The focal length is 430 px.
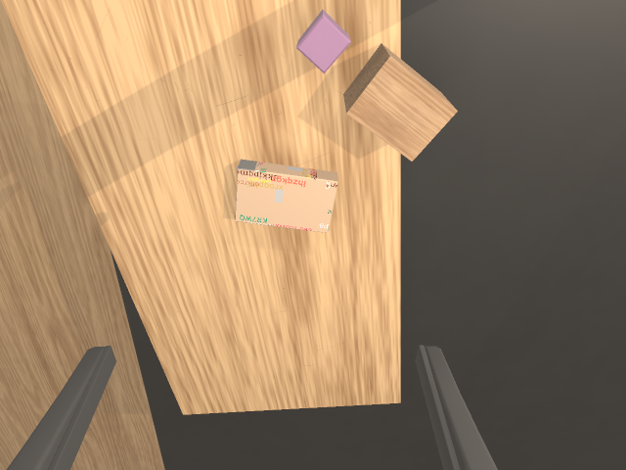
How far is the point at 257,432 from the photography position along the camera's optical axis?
662mm

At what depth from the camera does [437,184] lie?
432mm

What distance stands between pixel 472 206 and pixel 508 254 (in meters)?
0.078

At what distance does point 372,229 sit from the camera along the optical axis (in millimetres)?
459

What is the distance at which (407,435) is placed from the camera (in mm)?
660

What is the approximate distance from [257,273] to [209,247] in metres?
0.062

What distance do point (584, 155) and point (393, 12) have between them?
0.229 metres

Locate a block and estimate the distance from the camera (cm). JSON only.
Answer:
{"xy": [323, 41], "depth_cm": 32.5}

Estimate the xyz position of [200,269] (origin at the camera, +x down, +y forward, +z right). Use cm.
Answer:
(3.9, 49.2, -12.8)

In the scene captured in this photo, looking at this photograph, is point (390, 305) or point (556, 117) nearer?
point (556, 117)

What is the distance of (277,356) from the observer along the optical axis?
1.863 feet

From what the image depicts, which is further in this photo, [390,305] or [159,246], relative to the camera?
[390,305]

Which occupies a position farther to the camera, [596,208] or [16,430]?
[16,430]

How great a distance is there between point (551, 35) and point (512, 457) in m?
0.626

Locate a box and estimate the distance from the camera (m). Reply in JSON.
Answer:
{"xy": [285, 196], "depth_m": 0.415}

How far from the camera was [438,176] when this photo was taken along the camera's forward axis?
1.402 feet

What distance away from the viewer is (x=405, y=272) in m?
0.492

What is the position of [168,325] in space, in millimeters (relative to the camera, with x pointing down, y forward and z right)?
(113, 540, -180)

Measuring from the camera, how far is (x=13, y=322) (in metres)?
1.485
